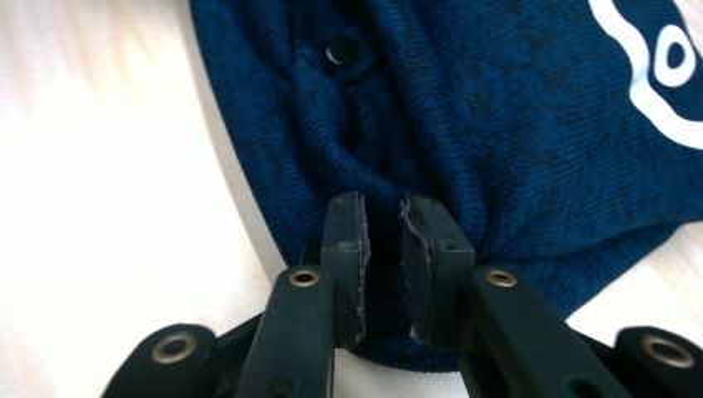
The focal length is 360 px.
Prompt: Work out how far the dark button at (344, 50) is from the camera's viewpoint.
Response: 115 millimetres

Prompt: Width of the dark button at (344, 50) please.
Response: 11 millimetres

